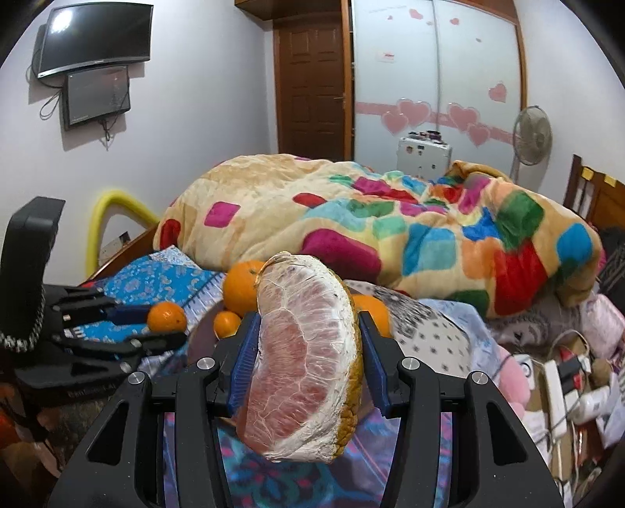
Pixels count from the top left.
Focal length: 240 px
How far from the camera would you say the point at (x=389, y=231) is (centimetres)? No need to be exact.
That's 49 centimetres.
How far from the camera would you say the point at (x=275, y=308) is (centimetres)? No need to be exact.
That's 11 centimetres.
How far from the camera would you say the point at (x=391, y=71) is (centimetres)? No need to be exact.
That's 137 centimetres.
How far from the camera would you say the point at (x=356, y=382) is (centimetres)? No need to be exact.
That's 9 centimetres.
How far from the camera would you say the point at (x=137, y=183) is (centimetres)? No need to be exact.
That's 113 centimetres.
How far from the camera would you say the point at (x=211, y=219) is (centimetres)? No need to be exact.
That's 59 centimetres.
